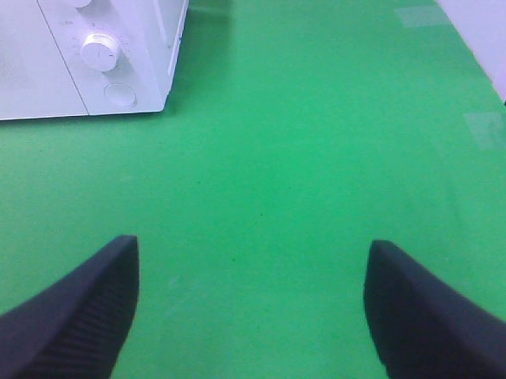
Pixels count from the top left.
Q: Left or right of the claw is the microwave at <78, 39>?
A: Easy: left.
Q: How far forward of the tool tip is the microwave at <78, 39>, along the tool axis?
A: Around 36.3 cm forward.
